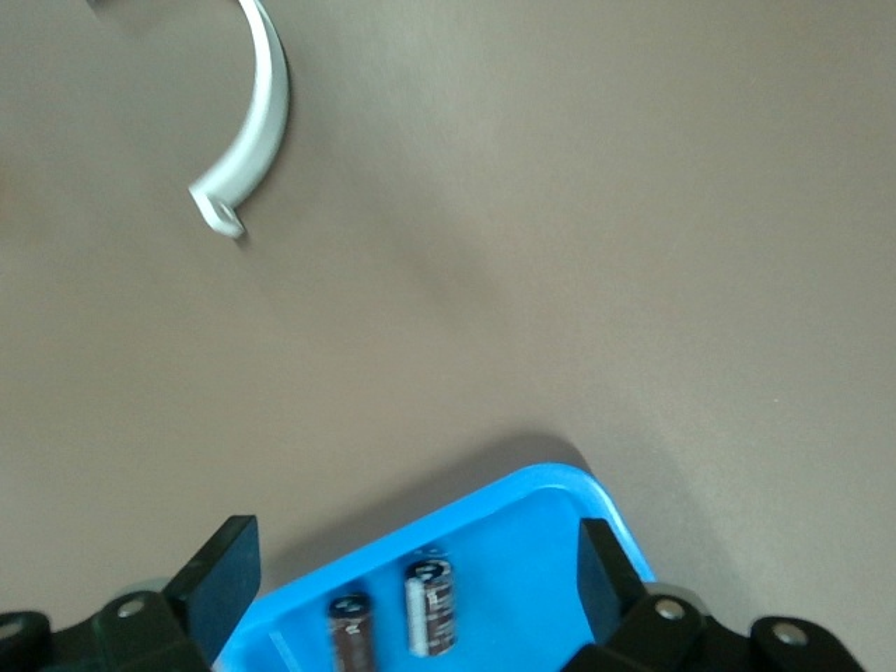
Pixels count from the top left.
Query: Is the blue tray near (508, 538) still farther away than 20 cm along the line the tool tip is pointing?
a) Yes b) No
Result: b)
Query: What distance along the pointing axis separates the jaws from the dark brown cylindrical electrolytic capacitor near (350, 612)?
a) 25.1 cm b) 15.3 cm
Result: b)
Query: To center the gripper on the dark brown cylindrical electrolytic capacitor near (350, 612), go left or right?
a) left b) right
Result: a)
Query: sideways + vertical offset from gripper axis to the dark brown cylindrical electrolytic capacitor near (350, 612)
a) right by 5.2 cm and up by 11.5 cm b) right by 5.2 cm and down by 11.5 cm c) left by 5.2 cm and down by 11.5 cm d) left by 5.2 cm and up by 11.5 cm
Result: c)
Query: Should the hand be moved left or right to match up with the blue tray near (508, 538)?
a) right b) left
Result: a)
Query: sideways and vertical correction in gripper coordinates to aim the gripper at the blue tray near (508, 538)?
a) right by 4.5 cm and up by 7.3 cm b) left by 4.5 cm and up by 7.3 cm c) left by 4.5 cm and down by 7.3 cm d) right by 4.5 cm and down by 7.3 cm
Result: d)
